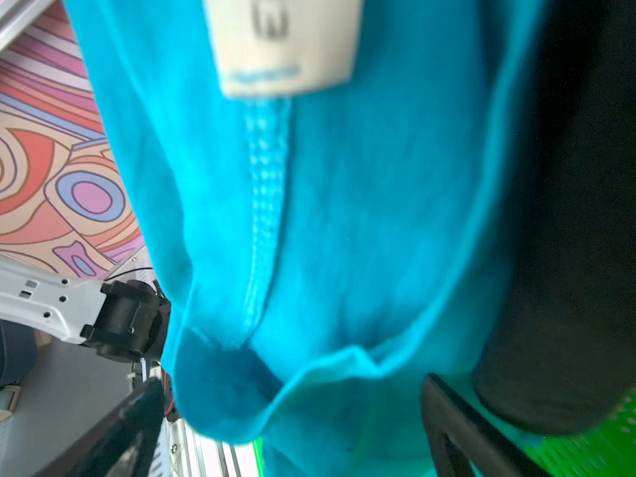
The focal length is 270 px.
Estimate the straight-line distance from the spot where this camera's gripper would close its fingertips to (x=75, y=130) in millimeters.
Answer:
593

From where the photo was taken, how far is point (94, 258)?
57.6cm

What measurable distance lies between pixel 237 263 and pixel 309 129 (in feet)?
0.133

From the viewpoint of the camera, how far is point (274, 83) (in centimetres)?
4.8

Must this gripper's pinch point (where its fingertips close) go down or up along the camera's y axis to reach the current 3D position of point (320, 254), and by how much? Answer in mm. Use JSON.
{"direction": "up", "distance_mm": 47}

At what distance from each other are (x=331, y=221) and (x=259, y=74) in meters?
0.031

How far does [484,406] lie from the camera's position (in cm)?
10.1

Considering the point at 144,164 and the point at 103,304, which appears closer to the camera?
the point at 144,164

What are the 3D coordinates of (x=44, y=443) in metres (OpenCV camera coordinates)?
(-0.477, 0.334, 0.420)

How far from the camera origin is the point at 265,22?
4.4cm

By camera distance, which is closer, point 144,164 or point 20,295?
point 144,164

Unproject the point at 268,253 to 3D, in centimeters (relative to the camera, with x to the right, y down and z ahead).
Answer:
(-1.3, 0.4, 6.8)

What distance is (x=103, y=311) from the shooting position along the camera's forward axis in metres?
0.297

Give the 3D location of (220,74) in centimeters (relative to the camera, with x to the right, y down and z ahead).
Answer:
(-1.8, -2.9, 4.8)

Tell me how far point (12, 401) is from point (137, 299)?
49.0 cm

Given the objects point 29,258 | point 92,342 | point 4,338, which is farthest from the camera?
point 29,258

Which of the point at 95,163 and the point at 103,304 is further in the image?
the point at 95,163

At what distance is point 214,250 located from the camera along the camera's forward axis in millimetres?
74

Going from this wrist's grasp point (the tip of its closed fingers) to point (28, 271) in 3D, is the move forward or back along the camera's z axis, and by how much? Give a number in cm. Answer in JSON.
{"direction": "forward", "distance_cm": 15.7}

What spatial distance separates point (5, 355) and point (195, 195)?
71.1 cm

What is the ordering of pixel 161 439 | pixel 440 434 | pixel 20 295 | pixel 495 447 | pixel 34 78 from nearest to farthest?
pixel 495 447
pixel 440 434
pixel 20 295
pixel 161 439
pixel 34 78

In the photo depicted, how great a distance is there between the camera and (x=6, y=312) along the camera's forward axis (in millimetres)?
243

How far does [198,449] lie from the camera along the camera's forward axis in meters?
0.324

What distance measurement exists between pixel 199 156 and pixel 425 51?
0.160ft

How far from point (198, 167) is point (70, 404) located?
63.9 centimetres

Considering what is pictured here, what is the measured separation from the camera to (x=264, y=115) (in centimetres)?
5.0

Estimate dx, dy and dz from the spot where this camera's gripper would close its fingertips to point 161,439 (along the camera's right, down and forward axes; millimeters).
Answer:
(-205, 205, 249)
